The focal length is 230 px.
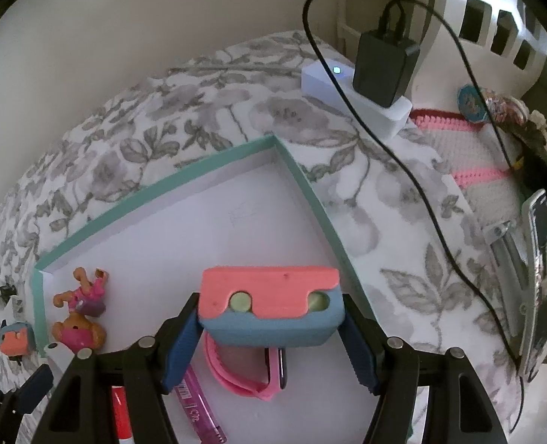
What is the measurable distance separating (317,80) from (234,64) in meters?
0.144

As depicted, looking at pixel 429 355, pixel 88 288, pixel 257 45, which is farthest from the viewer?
pixel 257 45

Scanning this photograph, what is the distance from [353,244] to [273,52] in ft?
0.983

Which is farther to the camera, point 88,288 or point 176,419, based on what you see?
point 88,288

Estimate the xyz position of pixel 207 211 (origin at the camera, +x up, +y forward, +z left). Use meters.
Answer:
(0.008, 0.174, 0.051)

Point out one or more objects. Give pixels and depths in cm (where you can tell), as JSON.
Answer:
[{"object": "black charger", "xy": [376, 69], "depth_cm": 14.4}, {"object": "phone", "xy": [537, 282]}, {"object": "pink wristband", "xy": [240, 380], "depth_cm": 11.5}, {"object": "coral-and-blue block", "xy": [270, 314], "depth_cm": 9.1}]

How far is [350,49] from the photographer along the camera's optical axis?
0.344 m

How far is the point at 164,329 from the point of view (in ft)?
0.252

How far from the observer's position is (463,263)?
0.457 ft

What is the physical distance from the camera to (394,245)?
0.501ft

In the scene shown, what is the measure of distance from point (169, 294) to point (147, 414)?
12.2 cm

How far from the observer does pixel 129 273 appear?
0.160m

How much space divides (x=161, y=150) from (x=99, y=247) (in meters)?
0.117

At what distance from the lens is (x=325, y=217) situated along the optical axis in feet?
0.444

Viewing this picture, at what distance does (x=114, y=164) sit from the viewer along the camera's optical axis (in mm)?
212

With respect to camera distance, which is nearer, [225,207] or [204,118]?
[225,207]

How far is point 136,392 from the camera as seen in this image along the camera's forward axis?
0.043m

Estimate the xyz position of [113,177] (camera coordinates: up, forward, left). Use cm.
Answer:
(5.2, 20.6, 17.5)
